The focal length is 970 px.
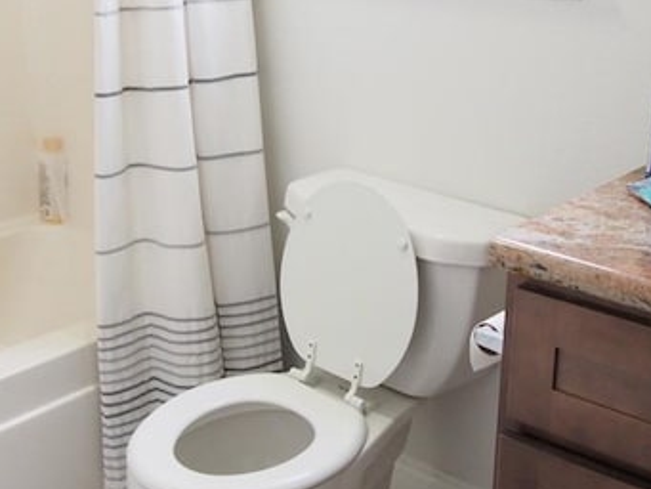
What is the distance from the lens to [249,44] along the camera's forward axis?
2065 millimetres

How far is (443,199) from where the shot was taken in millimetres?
1877

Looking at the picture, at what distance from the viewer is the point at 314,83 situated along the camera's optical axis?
6.83 ft

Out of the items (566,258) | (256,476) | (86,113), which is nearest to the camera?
(566,258)

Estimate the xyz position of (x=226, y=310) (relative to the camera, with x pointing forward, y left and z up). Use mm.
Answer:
(2176, 217, -143)

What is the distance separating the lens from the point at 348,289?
182cm

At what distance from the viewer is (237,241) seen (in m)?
2.15

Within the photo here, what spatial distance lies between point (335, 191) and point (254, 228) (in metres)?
0.39

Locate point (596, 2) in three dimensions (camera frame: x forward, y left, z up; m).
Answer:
(1.59, -0.46, 0.41)

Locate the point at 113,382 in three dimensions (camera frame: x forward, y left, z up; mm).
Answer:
(2095, 441, -286)

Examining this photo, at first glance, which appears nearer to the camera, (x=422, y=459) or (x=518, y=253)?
(x=518, y=253)

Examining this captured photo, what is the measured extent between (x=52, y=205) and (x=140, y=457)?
1.23 metres

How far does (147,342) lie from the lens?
7.03 ft

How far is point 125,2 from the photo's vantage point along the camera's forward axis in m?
1.94

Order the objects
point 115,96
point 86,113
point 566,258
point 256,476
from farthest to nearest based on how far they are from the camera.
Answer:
point 86,113
point 115,96
point 256,476
point 566,258

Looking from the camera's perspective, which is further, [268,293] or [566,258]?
[268,293]

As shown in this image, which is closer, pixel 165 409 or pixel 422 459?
pixel 165 409

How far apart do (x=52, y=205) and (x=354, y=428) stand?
1.34m

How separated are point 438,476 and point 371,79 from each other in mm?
861

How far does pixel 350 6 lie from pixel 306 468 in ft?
3.01

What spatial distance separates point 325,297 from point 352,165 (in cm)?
34

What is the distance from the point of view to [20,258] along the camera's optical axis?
2683 millimetres

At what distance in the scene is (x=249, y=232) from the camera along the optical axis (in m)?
2.15
